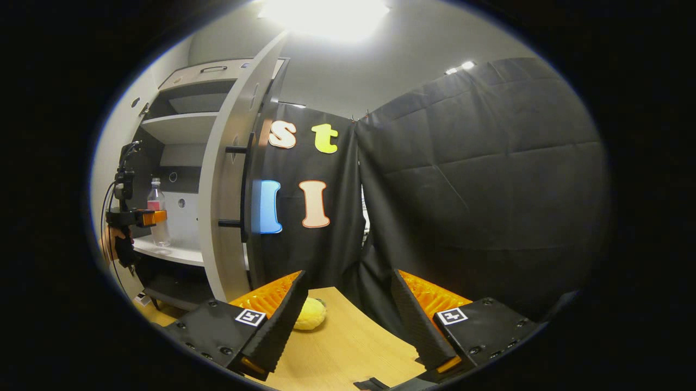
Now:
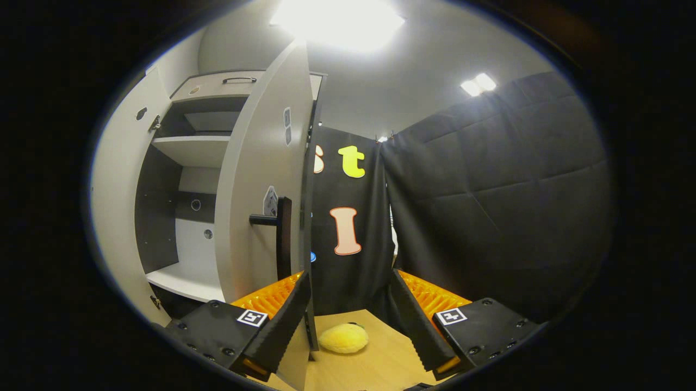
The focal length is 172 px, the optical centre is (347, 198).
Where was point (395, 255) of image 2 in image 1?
[366, 232]
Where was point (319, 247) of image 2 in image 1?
[286, 218]
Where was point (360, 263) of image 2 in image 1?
[330, 238]
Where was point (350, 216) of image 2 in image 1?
[319, 190]
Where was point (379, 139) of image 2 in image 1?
[355, 118]
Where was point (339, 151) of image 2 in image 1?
[312, 128]
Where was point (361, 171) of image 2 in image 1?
[333, 147]
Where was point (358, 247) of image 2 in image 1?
[326, 221]
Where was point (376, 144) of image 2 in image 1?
[352, 123]
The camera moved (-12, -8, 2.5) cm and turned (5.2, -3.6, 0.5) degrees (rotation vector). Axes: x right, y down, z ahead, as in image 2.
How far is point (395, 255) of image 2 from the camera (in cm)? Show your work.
Match in image 1: (366, 232)
Lens distortion: too large to triangulate
Estimated depth: about 103.5 cm
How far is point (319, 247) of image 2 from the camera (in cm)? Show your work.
Match in image 1: (286, 218)
Lens distortion: too large to triangulate
Estimated depth: about 86.3 cm
